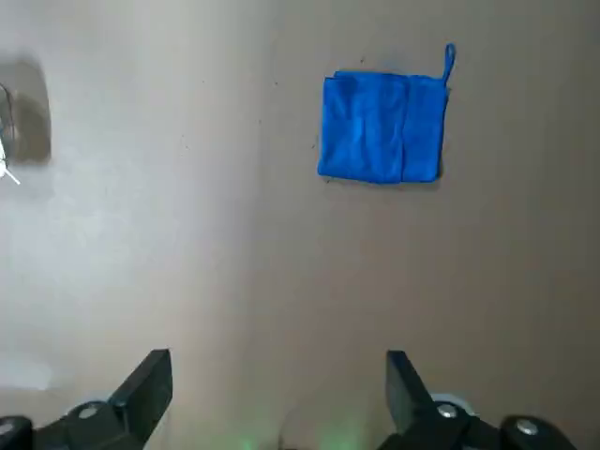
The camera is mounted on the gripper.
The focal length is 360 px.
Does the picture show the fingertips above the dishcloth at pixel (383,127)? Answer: no
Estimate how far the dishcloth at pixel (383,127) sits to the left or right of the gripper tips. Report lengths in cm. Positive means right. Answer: 12.2
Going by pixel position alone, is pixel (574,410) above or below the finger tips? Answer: below
